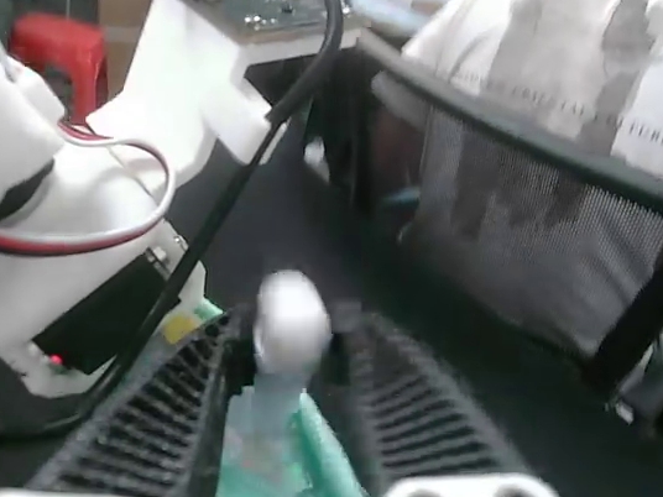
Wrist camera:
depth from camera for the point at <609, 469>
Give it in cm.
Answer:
40.2 centimetres.
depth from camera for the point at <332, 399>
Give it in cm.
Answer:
39.6 centimetres.
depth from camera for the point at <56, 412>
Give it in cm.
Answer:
33.6 centimetres.
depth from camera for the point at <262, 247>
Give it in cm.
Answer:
52.9 centimetres.
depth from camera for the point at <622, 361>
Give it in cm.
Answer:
58.5 centimetres.
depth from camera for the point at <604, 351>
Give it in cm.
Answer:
59.9 centimetres.
